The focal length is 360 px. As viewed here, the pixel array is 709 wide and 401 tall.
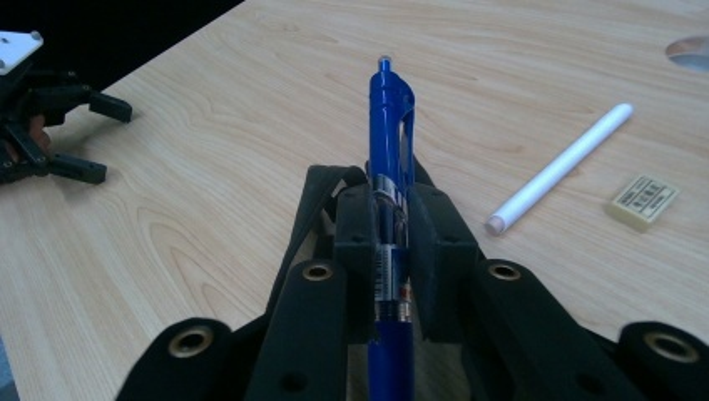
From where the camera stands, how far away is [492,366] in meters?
0.063

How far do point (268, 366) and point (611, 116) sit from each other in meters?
0.297

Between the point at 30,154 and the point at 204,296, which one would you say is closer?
the point at 204,296

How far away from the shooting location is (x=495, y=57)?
344 millimetres

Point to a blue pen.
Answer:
(392,167)

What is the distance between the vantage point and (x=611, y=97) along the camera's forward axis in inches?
11.16

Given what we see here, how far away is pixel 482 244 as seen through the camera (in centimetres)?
23.0

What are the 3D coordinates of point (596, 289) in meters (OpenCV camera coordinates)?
(0.134, 0.050, 0.200)

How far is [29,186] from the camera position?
376mm

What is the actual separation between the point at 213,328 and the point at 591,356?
57mm

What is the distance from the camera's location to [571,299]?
0.199 m

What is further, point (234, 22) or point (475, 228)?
point (234, 22)

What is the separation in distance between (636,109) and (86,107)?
0.583 m

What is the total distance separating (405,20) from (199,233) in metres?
0.326

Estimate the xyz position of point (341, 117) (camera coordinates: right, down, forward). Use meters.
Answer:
(-0.011, -0.076, 0.336)

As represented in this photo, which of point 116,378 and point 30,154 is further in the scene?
point 30,154

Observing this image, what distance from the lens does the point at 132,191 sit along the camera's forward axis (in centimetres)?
33.5

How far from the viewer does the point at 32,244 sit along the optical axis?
320 millimetres
